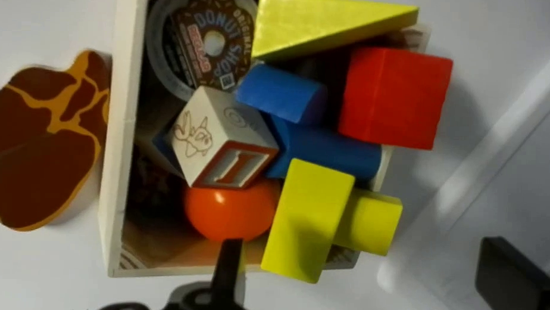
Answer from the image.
State whether the lettered block located at 225,139 lies to the right or left of the yellow wedge as seen in the image.
1: left
2: right
Answer:
1
Compared with the low wooden box located at 123,133, is the yellow wedge on the right or the left in the picture?
1: right
2: left
Answer:
1
Choose right or left: which side of the lettered block located at 225,139 is the yellow block located at 308,222 on in the image?
1: left
2: right
Answer:
2
Against the yellow wedge, is the orange ball positioned right or left in this shot?
1: left
2: right
Answer:
1
